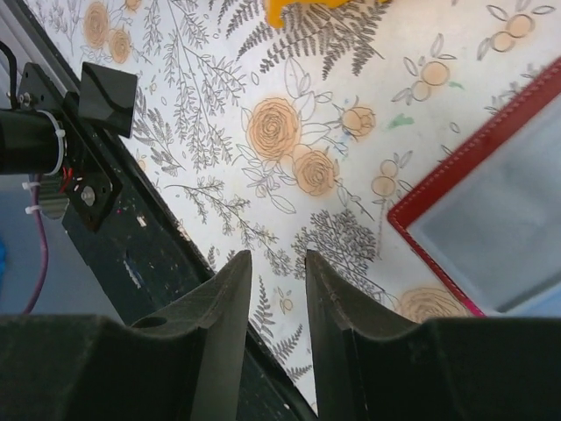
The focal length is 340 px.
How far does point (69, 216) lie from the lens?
37.7cm

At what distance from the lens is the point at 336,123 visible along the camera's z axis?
0.199 metres

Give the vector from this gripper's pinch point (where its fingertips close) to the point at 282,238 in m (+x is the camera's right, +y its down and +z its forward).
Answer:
(0.003, -0.004, 0.080)

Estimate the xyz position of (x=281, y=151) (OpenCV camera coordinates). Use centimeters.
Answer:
(0.1, -4.0, 22.1)

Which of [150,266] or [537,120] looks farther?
[150,266]

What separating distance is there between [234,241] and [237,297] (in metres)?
0.150

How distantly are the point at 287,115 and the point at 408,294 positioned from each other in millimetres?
128

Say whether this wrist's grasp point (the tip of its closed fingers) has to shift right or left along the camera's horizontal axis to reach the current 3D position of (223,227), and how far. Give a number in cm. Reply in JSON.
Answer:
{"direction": "left", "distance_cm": 4.1}

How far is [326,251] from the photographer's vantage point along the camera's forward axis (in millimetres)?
213

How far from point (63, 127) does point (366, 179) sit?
0.309 meters

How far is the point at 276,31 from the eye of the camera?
0.694 feet

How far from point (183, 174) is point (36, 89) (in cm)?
23.5

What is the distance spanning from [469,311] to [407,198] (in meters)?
0.065

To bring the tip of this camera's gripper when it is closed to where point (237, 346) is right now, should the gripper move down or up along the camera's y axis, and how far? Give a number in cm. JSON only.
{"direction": "down", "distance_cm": 2.1}

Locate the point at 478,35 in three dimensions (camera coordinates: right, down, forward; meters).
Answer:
(0.091, -0.082, 0.157)

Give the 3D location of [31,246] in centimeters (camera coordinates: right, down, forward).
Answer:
(-32.4, 4.2, 44.2)

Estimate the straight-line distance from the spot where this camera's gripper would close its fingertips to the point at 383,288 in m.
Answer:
0.080

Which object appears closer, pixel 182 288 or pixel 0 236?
pixel 182 288

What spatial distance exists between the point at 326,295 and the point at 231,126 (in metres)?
0.173

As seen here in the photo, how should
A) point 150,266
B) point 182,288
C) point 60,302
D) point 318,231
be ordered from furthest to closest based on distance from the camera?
1. point 60,302
2. point 150,266
3. point 182,288
4. point 318,231

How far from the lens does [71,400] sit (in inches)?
1.18

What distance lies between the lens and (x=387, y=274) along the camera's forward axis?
19.4cm

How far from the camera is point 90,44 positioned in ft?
1.034

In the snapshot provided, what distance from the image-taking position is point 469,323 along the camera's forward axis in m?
0.034

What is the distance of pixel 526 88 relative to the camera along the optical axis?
149 mm

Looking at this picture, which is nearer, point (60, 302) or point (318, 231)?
point (318, 231)

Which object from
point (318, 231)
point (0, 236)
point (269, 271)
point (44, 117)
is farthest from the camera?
point (0, 236)
